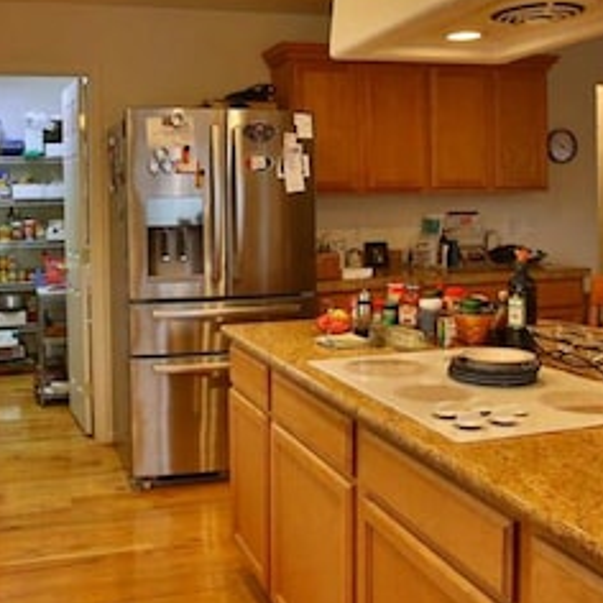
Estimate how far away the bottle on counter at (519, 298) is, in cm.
202.1
